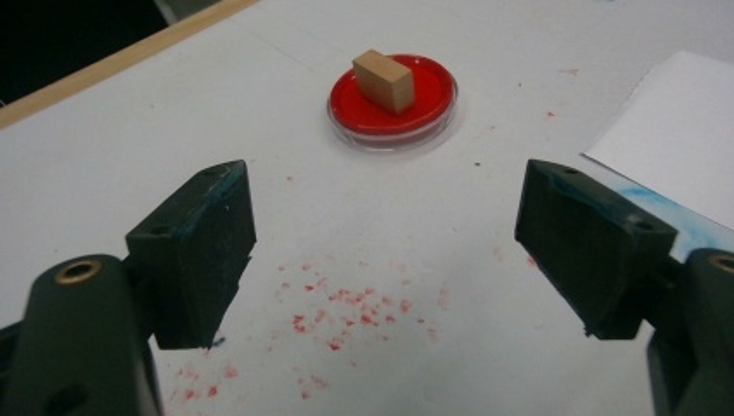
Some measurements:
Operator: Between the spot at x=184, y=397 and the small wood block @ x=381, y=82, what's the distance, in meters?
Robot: approx 0.176m
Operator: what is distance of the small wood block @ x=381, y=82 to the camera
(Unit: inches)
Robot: It's roughly 8.1in from the lens.
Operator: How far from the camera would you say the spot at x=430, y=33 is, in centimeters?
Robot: Around 28.9cm.
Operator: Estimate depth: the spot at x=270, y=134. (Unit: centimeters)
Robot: It's about 24.9cm away.
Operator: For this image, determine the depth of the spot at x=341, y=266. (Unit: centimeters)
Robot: I'd say 17.8cm.
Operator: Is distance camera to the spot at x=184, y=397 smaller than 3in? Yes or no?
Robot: no
